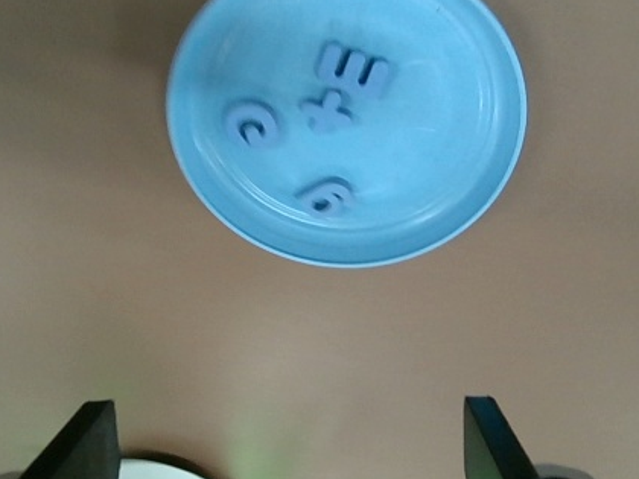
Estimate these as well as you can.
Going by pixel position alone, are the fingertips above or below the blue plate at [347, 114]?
In the photo, the fingertips are below the blue plate at [347, 114].

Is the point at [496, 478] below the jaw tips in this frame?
Yes.

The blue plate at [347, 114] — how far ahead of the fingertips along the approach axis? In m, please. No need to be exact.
Roughly 0.18 metres.

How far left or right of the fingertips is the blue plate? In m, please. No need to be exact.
That's 0.02 metres right.

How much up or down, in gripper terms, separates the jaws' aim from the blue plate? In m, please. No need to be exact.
I'd say 0.08 metres up.

